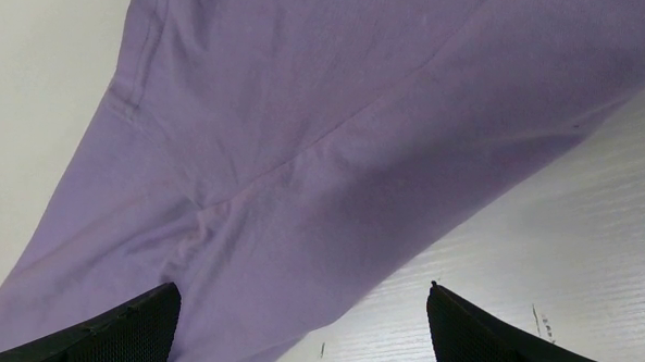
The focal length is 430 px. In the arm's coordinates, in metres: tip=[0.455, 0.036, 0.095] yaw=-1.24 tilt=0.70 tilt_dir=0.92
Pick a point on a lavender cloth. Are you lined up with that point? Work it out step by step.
Lavender cloth: pixel (293, 134)
Going straight down, the gripper lands at: (369, 238)
Offset right in the picture ≈ -0.042 m
Offset up in the picture ≈ 0.049 m
Picture right, in the arm's axes = (cos(yaw), sin(yaw)) = (cos(-1.24), sin(-1.24)) = (0.325, -0.946)
Picture up, in the arm's axes = (-sin(yaw), cos(yaw)) = (0.946, 0.325)
Move = offset right × picture right + offset up × picture up = -0.042 × (0.325, -0.946) + 0.049 × (0.946, 0.325) = (0.033, 0.056) m
Goal = tip + move = (0.455, 0.036) + (0.033, 0.056) = (0.488, 0.092) m
Length of the move = √(0.033² + 0.056²) = 0.065 m
Lined up (within 0.02 m)? 0.065 ≥ 0.02, so no
